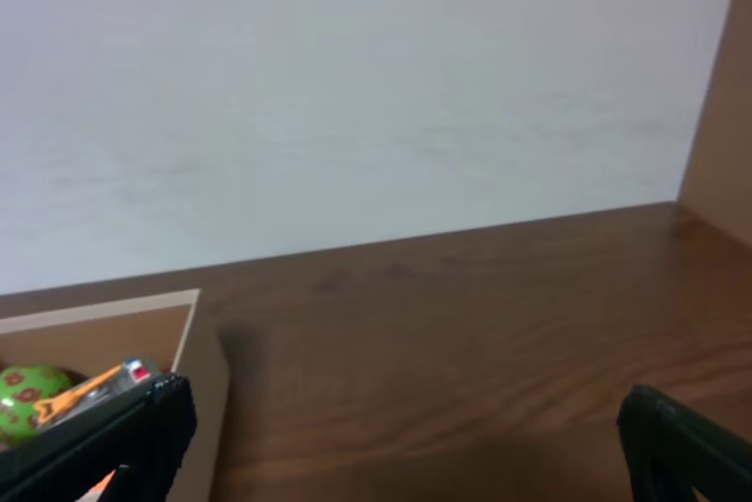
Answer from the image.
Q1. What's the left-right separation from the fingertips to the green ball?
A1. Left: 30.4 cm

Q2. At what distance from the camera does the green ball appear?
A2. Around 34.0 cm

